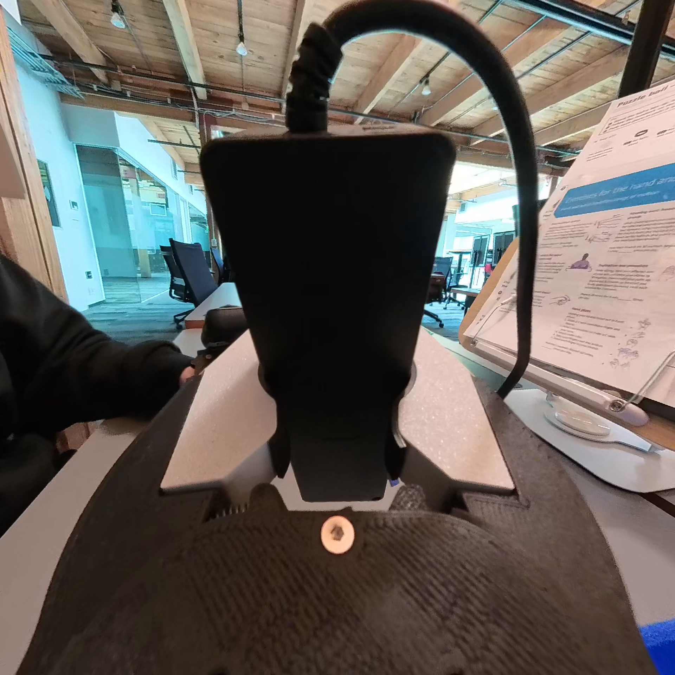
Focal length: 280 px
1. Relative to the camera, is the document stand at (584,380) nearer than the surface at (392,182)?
no
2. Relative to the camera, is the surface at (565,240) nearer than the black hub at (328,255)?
no
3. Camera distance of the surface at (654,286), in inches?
~11.5 in
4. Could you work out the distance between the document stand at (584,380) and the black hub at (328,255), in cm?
~36.3 cm
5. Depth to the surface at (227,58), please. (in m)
~3.797 m
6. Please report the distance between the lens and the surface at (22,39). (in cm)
~305.2 cm
